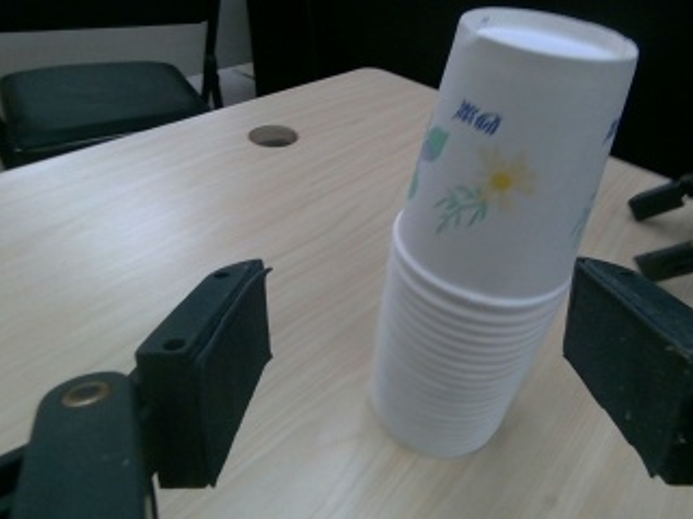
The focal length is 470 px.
Q1. For this image, is the camera closer to the point at (683,271) or not, when compared with the point at (564,280)?
A1. No

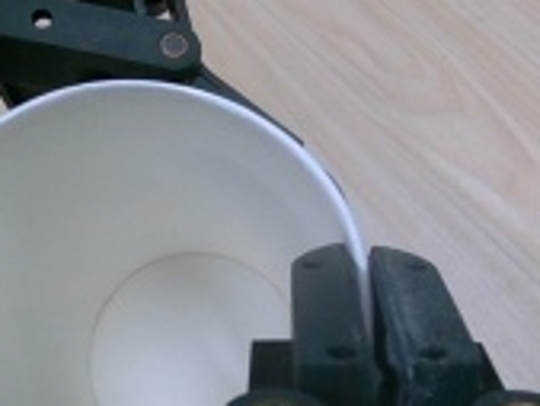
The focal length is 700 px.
Q2. For this image, is the camera closer to the point at (46,30) or not, when compared with the point at (522,68)?
A2. Yes

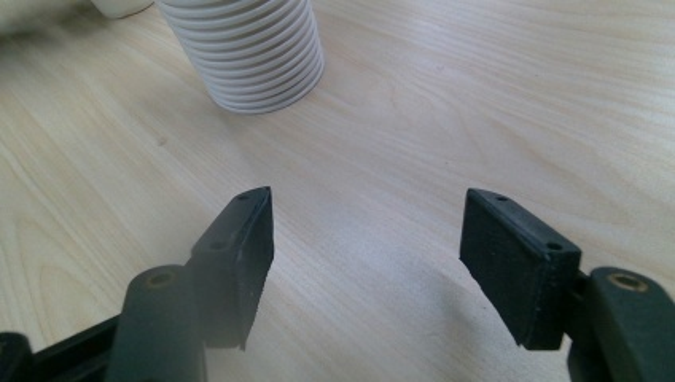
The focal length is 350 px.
Q3. For this image, is the camera closer to the point at (29,177) or not, when compared with the point at (508,247)?
A3. No

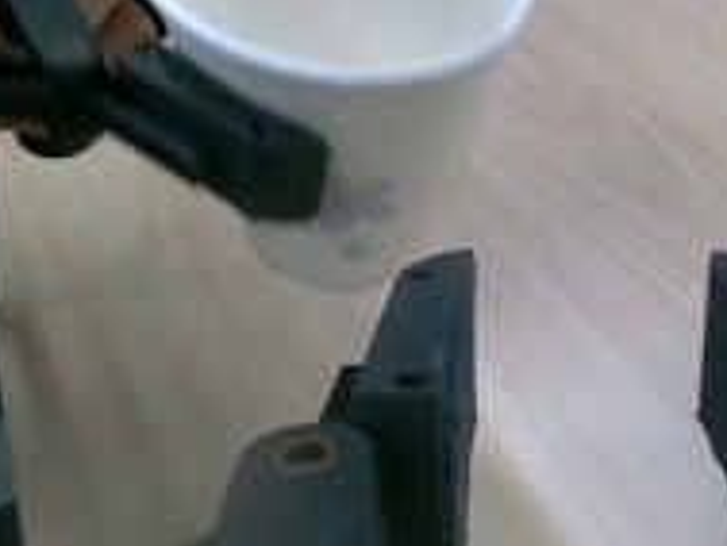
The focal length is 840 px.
Q4. For this image, is the camera closer to the point at (17,17) or not, when compared with the point at (648,524)?
A4. Yes

